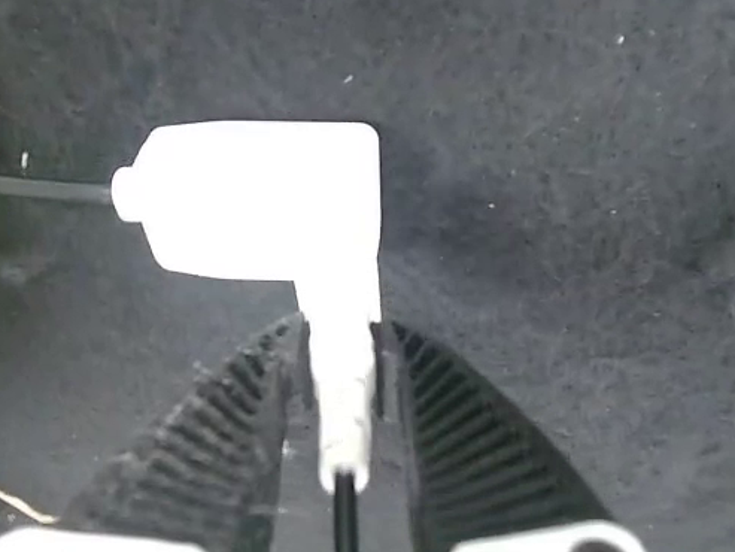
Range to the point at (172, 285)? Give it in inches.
7 inches

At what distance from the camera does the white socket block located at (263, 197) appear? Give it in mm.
135 millimeters

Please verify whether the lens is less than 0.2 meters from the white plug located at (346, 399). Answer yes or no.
yes

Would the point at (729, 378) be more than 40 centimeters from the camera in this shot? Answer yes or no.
no

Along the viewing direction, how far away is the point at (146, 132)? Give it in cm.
15 centimeters

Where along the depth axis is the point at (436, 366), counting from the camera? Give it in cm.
12 centimeters

